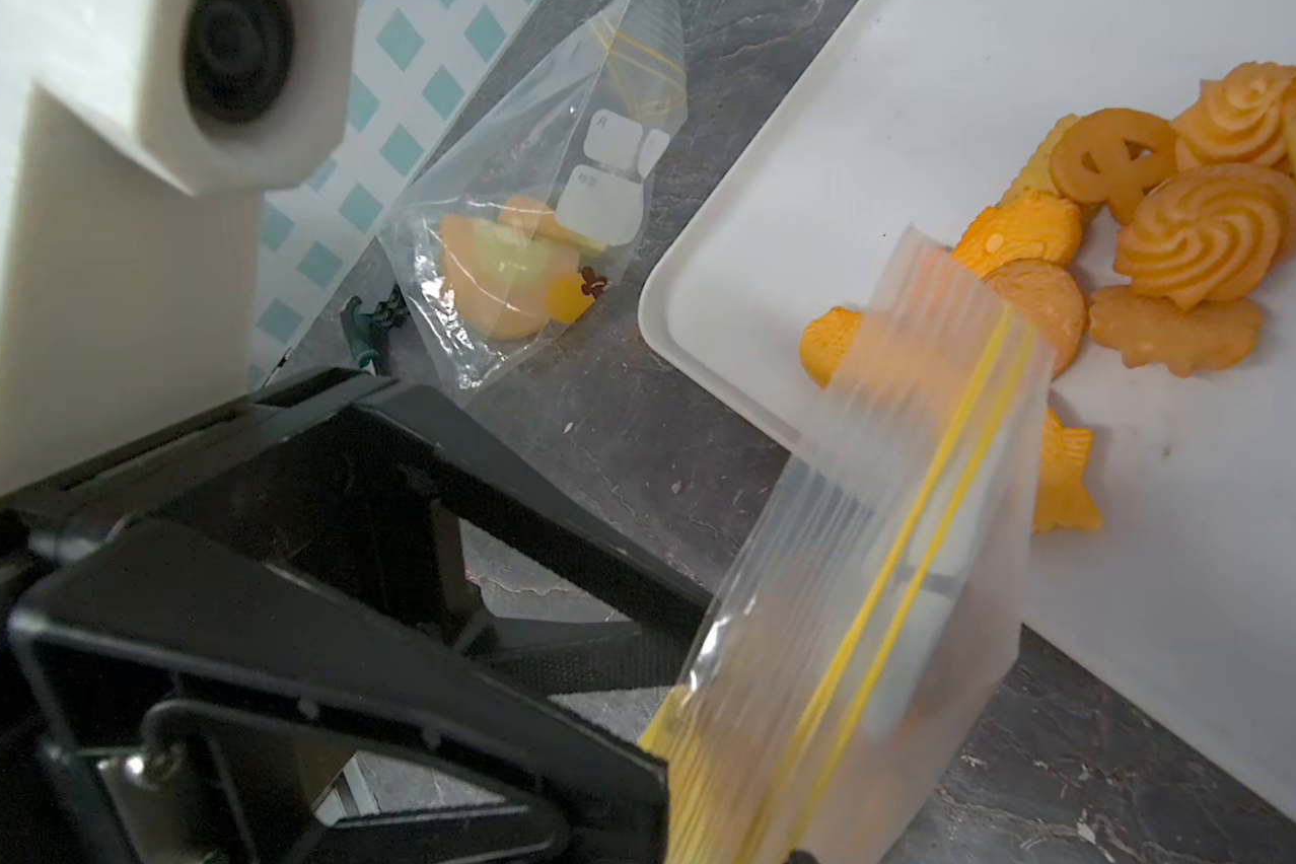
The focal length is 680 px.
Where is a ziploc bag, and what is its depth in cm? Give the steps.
Position in the image: (511, 233)
Opposite edges: (418, 323), (684, 72)
Span in the image = √((684 − 418)² + (323 − 72)²) = 366 px
Actual span ≈ 18.6 cm
Depth = focal length × actual span ÷ span in the image = 680 × 18.6 ÷ 366 = 34.6 cm
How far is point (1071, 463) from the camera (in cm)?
22.1
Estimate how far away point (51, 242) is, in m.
0.09
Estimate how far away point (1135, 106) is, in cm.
26.2
